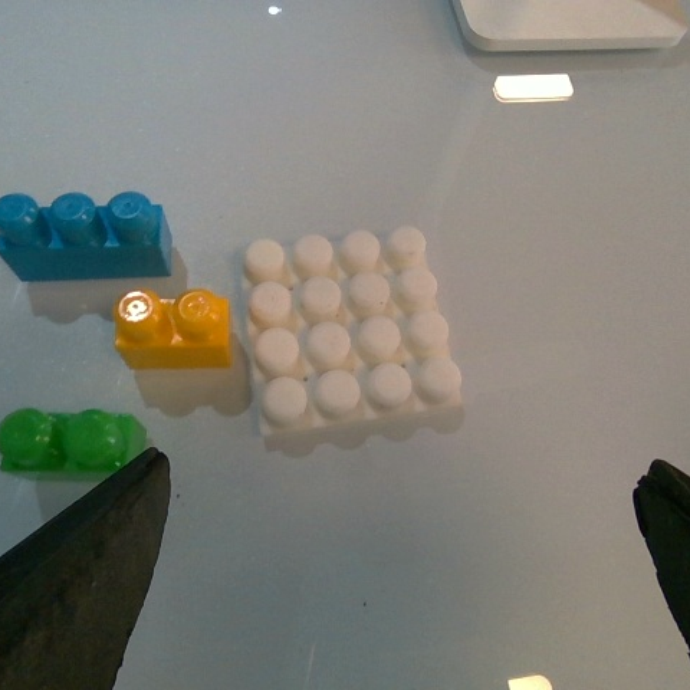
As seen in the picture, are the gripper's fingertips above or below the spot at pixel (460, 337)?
Below.
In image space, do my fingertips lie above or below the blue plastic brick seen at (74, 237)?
Below.
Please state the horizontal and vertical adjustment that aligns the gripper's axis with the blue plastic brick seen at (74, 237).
Left: 16.8 cm; down: 3.9 cm.
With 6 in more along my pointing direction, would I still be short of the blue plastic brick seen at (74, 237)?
Yep.
